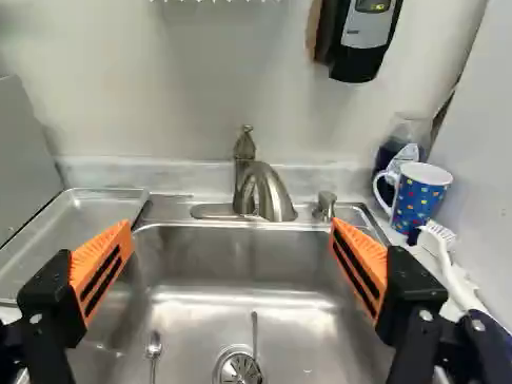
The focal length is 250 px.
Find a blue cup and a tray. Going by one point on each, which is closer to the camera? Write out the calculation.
Blue cup: at (424, 184), depth ≈ 48.0 cm
Tray: at (79, 213), depth ≈ 62.7 cm
Depths: 48.0 < 62.7
Closer: blue cup
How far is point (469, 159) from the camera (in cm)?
45.8
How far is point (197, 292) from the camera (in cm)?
63.7
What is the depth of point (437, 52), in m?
0.50
